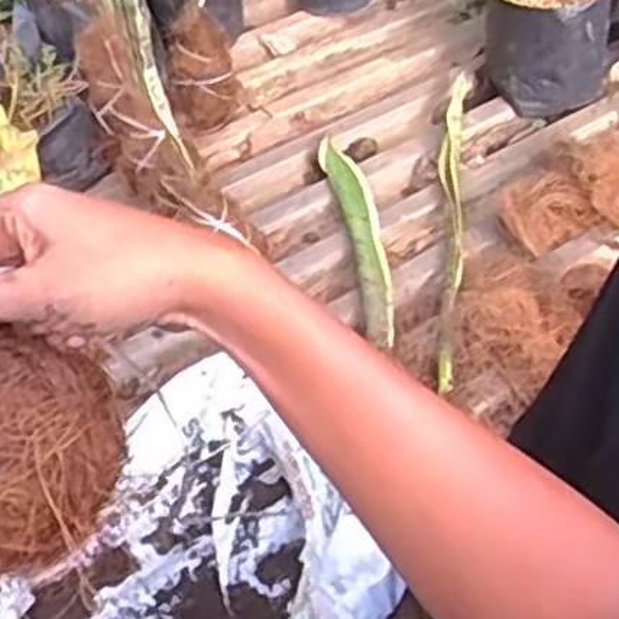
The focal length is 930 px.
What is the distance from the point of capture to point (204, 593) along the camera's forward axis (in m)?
0.820

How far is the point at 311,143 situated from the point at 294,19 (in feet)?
0.803

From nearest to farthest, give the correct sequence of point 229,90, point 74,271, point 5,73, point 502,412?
point 74,271 → point 502,412 → point 5,73 → point 229,90

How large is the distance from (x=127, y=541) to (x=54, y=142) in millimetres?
457

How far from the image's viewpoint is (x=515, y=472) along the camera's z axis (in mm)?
406

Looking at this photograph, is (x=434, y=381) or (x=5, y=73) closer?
(x=434, y=381)

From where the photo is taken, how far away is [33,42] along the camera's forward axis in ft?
3.632

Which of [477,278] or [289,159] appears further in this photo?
[289,159]

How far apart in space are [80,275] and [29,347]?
0.050 m

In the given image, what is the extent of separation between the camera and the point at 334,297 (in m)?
1.009

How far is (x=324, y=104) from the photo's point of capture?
1.214 meters

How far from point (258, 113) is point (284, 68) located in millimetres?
104

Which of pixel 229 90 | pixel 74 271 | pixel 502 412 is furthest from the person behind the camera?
pixel 229 90

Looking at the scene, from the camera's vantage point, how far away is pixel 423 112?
1.159 meters

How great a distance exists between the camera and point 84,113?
1068 millimetres

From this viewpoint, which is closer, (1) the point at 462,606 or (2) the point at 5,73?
(1) the point at 462,606

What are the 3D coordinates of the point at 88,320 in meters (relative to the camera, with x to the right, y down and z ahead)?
(-0.092, 0.003, 0.399)

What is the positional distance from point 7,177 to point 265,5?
0.590 metres

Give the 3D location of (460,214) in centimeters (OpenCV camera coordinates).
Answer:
(17.0, -10.8, 102.9)

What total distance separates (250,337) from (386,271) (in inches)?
23.38

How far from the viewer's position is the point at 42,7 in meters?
1.125

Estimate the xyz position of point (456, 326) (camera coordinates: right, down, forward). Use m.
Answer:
(0.146, 0.014, 0.920)

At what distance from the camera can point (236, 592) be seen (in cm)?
81.6
